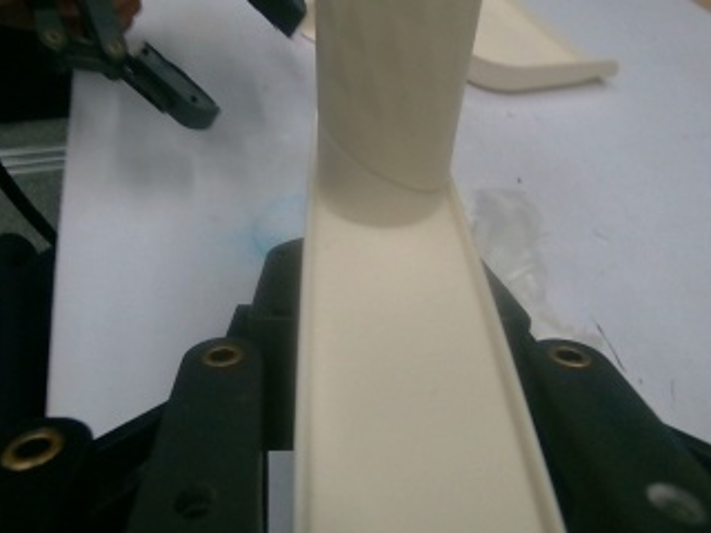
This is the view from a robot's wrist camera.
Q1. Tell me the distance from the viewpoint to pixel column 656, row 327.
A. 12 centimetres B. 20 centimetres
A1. B.

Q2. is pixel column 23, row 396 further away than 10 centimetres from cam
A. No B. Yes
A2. B.

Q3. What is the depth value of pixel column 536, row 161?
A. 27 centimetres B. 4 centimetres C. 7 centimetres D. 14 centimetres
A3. A.

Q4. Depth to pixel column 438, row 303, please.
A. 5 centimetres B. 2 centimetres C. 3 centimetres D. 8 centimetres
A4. D.

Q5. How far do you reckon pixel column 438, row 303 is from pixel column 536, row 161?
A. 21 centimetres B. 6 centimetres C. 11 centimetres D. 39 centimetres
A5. A.

